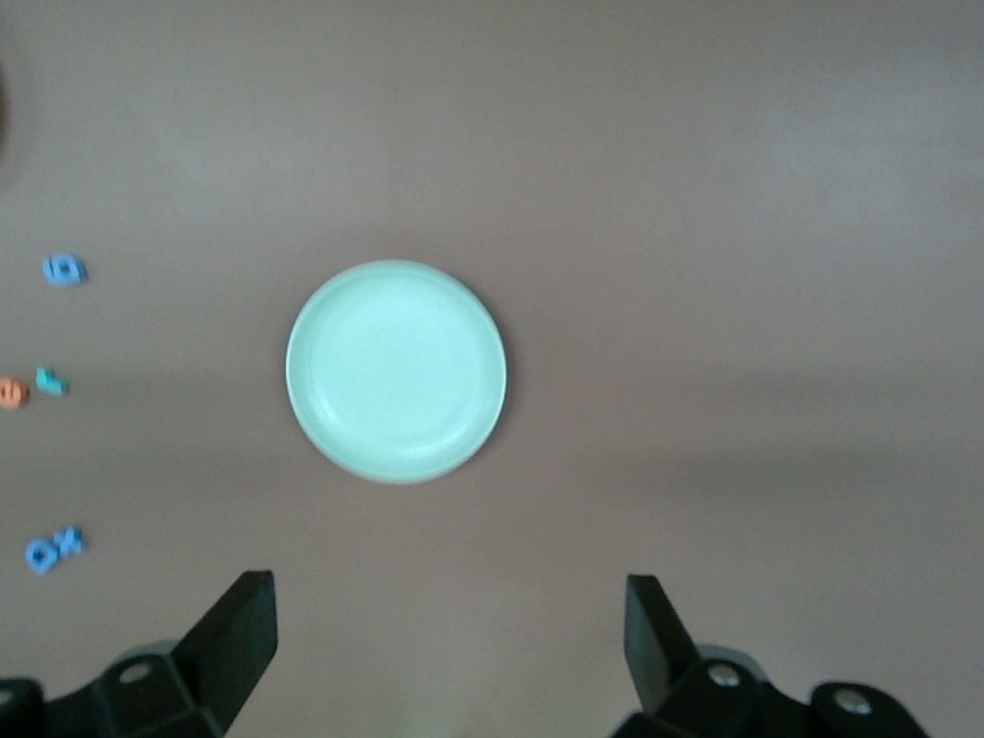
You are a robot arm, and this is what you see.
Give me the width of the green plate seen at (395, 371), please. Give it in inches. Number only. 7.9
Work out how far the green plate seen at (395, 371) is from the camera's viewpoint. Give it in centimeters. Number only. 55.2
